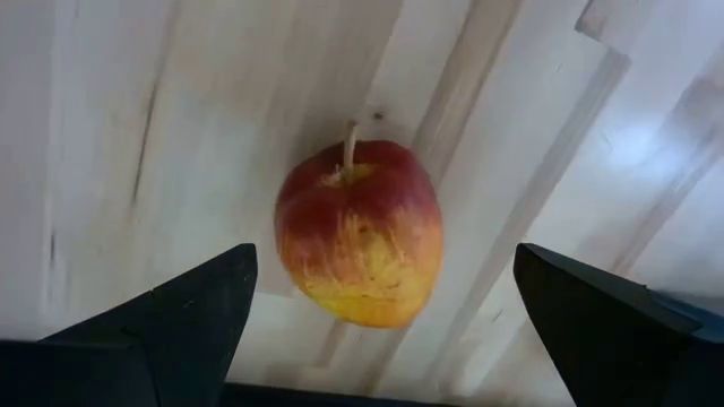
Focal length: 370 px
How deep is the orange-red apple seen at (360, 231) relative to the fingertips, in the gripper's pointing direction?

I'd say 0.031 m.

What lateral offset do the fingertips have to make up to be aligned with the orange-red apple seen at (360, 231)?

0.010 m to the left, approximately.

